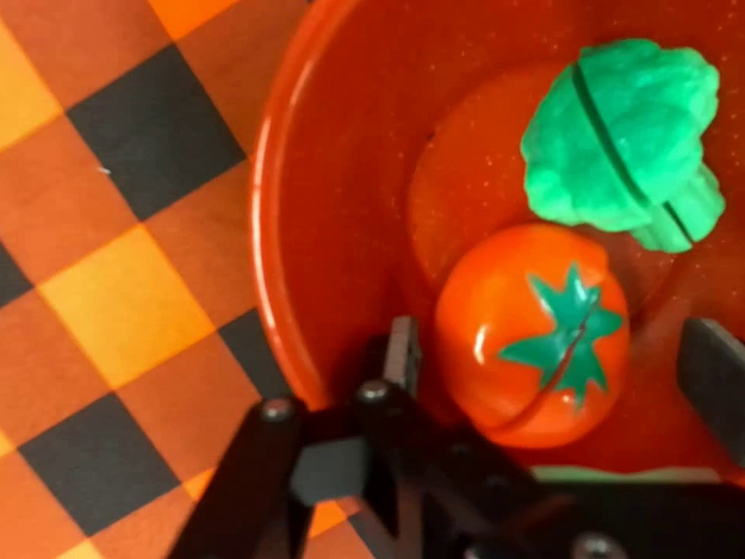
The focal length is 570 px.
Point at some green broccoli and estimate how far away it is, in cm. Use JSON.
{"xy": [619, 131], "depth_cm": 13.1}
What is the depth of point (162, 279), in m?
0.195
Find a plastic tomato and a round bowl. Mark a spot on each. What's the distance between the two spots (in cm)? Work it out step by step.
Plastic tomato: pixel (486, 335), depth ~ 15.5 cm
Round bowl: pixel (264, 202), depth ~ 14.0 cm
Difference across the image ~ 6.5 cm
Depth difference = 15.5 - 14.0 = 1.5 cm
Straight-line distance = sqrt(difference across the image**2 + depth difference**2) = sqrt(6.5**2 + 1.5**2) = 6.7 cm
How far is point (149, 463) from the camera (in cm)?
20.8
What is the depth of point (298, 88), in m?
0.136
